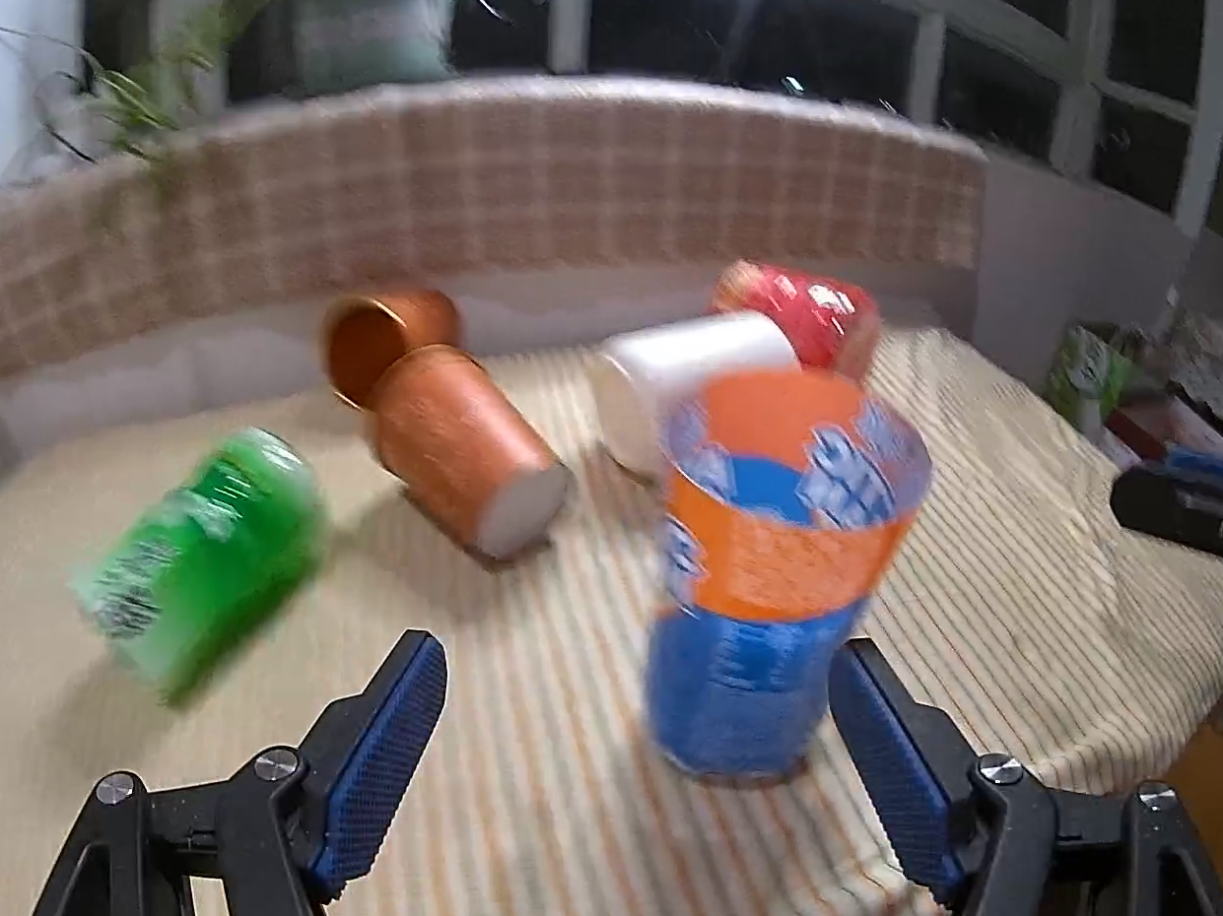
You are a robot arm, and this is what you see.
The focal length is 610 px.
> Which of the white cup at (647, 370) or the blue-orange cup at (801, 482) could the wrist camera touch with a longer straight move?
[A] the white cup
[B] the blue-orange cup
[A]
> Leaving out the nearer of the white cup at (647, 370) and the blue-orange cup at (801, 482) to the camera, is the white cup at (647, 370) the one left?
[A] yes
[B] no
[A]
